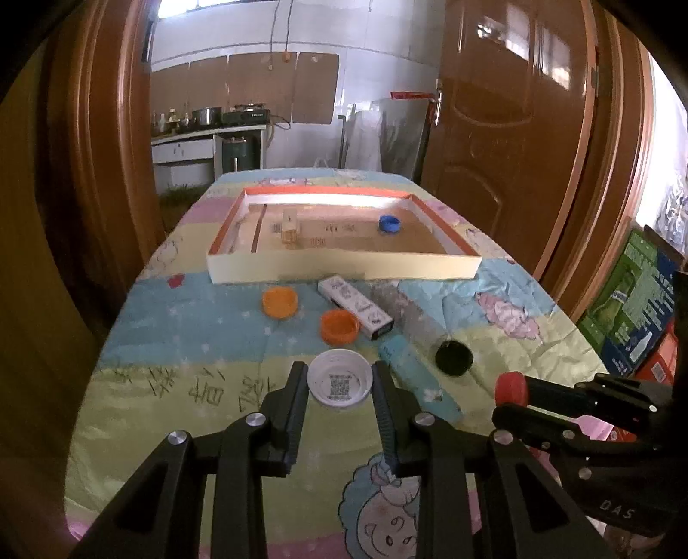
Operator: From where this photo was taken, how far away is the point at (330, 356)?
Options: 12 cm | 19 cm
Robot: 12 cm
Operator: So how far away from us is the point at (456, 387) in this picture?
Options: 27 cm | 18 cm
Robot: 18 cm
Operator: The point at (362, 98): more than 100 cm from the lens or not?
Options: Yes | No
Robot: Yes
Operator: What's the camera's distance to the point at (314, 526)?
Options: 21 cm | 10 cm
Robot: 10 cm
